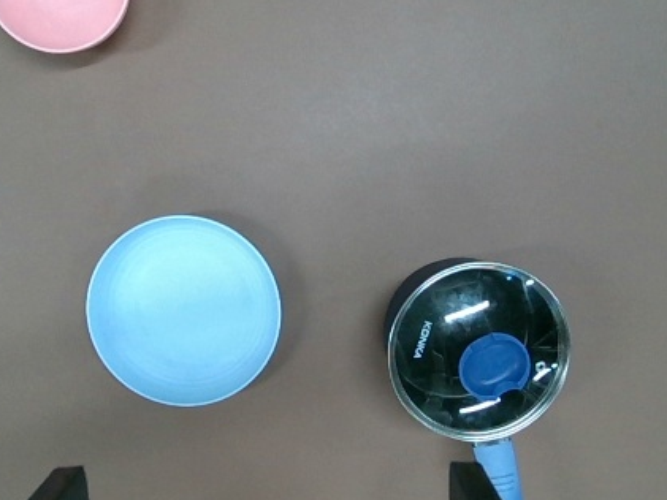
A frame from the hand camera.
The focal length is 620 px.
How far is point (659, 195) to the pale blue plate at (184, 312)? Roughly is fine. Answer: 50 cm
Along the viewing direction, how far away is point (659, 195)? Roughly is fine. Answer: 64 cm
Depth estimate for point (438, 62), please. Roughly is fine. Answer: 62 cm
